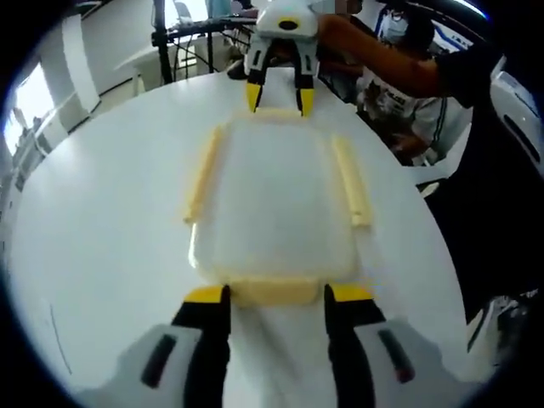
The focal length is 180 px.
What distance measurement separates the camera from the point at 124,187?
157 millimetres

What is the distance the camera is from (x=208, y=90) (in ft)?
0.907

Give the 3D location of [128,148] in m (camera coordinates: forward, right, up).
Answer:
(0.189, -0.218, 0.082)

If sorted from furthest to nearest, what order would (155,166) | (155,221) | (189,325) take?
(155,166) → (155,221) → (189,325)

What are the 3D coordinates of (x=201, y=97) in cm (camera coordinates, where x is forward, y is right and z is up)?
(26.1, -13.5, 19.2)

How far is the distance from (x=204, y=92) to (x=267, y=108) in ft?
0.463

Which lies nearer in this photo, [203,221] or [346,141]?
[203,221]

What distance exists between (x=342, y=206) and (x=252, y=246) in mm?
96

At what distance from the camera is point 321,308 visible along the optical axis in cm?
12.1

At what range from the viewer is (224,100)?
255mm

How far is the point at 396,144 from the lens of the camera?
1.890ft

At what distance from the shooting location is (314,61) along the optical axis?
186mm

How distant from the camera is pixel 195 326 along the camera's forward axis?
0.062m

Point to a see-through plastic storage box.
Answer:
(272,204)

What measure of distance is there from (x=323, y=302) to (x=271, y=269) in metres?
0.051

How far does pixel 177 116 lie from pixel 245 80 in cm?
17.2

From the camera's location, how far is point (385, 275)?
0.136 metres

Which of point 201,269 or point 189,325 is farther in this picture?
point 201,269
